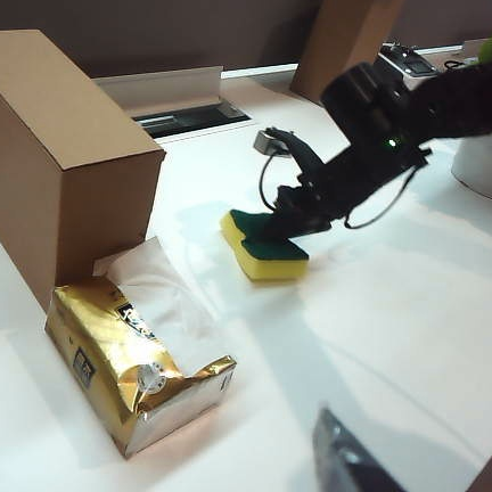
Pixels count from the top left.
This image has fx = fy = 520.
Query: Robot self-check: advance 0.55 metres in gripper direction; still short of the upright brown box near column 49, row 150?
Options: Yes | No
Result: No
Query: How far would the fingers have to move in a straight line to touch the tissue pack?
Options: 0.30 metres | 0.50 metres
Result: 0.30 metres
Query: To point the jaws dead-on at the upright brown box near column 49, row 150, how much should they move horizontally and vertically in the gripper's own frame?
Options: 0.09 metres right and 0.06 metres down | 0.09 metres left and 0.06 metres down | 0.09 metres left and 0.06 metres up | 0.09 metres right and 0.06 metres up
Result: 0.09 metres left and 0.06 metres down
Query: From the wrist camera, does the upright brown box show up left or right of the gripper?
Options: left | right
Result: left
